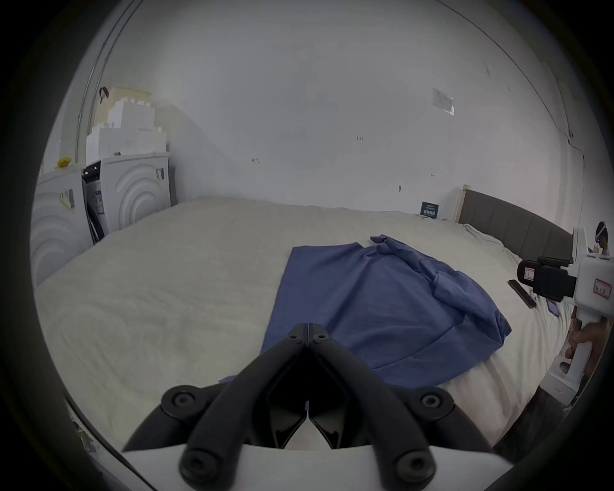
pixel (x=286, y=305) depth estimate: 11.9 inches
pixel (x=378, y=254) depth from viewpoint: 19.5 inches
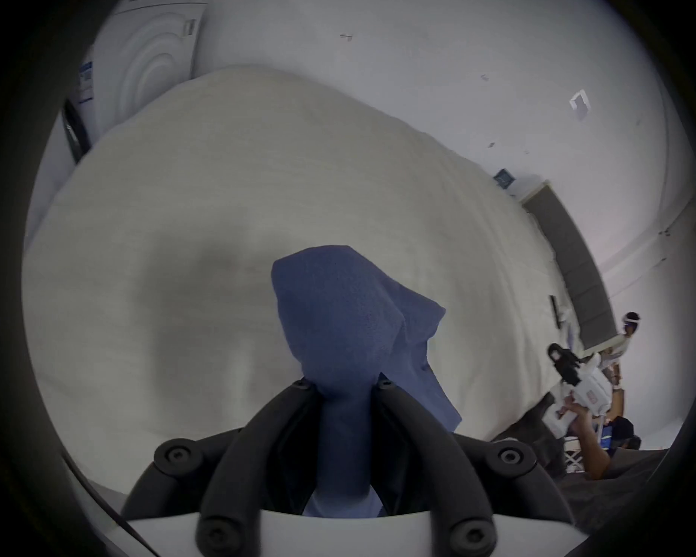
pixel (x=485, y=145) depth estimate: 37.0 inches
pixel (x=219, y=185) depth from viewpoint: 8.9 inches
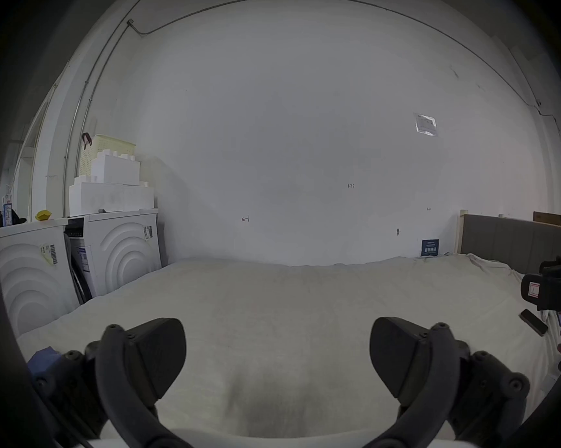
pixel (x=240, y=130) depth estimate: 42.3 inches
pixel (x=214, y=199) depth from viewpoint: 44.5 inches
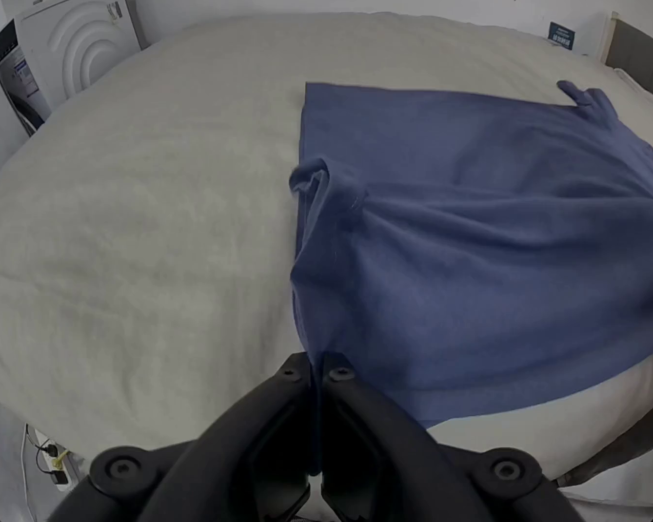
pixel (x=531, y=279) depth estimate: 6.0 inches
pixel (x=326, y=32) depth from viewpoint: 17.7 inches
